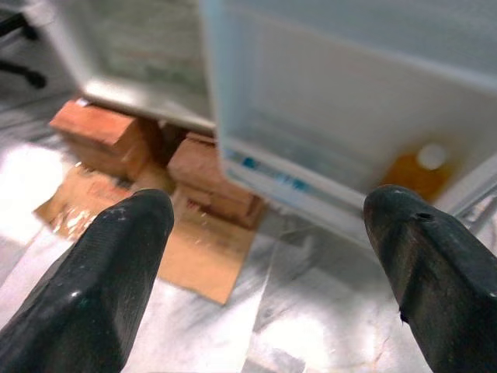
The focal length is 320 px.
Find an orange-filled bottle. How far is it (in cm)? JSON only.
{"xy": [423, 171], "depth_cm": 42.2}
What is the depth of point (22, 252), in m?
0.874
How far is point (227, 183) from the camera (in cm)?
74.8
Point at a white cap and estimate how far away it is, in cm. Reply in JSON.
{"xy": [432, 155], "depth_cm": 41.2}
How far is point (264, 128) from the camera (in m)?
0.587
